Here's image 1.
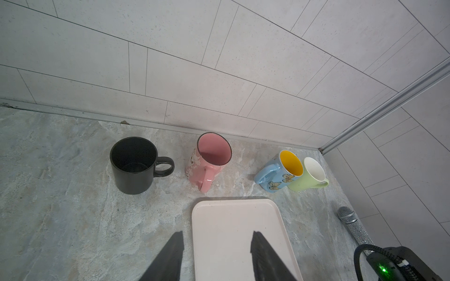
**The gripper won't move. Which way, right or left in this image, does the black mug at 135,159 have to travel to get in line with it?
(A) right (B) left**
A

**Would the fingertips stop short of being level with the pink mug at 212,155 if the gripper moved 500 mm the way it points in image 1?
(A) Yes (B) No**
B

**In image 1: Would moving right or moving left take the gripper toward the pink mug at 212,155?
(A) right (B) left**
B

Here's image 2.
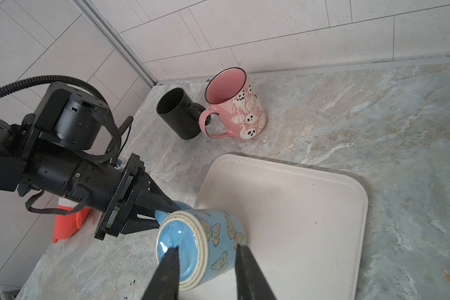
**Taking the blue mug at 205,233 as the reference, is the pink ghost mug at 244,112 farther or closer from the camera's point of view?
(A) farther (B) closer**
A

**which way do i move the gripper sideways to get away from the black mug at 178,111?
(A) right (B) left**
A

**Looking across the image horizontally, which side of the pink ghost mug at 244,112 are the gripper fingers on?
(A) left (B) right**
A

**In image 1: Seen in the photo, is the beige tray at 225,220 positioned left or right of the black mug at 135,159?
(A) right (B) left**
A

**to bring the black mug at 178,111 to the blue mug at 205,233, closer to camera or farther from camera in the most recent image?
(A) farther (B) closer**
B

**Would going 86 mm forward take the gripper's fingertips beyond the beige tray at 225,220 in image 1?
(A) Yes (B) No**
B

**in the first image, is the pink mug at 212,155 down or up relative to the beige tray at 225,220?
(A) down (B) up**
B

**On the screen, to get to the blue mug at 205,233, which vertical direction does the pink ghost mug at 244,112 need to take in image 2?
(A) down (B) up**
A

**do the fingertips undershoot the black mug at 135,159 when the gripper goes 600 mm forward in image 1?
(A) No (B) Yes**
A

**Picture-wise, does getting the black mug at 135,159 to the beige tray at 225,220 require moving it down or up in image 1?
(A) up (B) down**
B

